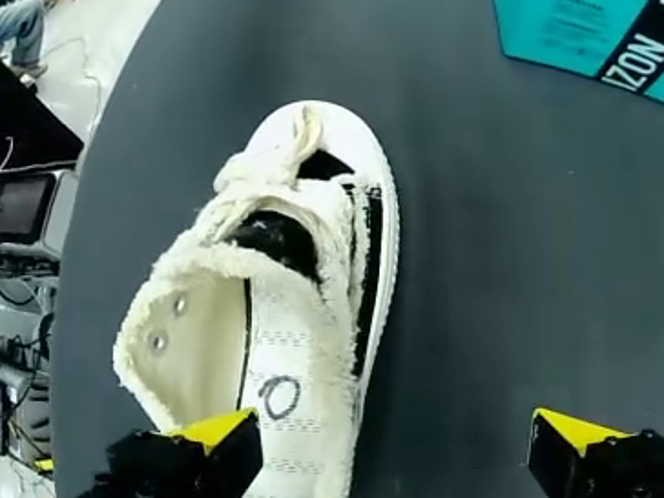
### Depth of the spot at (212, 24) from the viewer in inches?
Roughly 12.4 inches.

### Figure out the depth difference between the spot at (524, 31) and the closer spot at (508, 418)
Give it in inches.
Roughly 1.9 inches.

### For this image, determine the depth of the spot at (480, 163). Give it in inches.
Roughly 9.6 inches.

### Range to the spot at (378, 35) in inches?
Roughly 11.4 inches.

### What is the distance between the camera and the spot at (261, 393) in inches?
Roughly 7.5 inches.

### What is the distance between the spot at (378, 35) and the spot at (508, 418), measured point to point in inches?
Roughly 12.1 inches.

